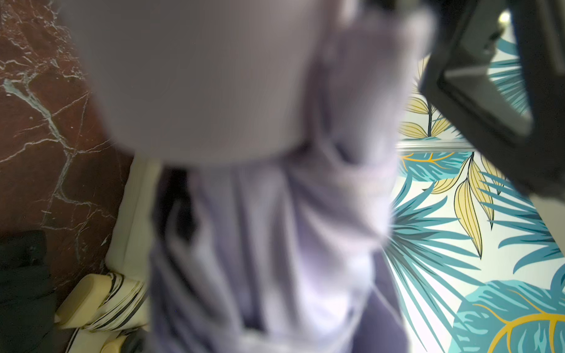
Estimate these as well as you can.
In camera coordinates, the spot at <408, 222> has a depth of 0.693m.
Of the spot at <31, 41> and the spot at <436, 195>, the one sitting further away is the spot at <436, 195>.
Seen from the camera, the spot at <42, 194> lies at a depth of 0.210m.
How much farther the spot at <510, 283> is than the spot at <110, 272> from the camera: 0.306m.
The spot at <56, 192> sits 0.222m from the camera.
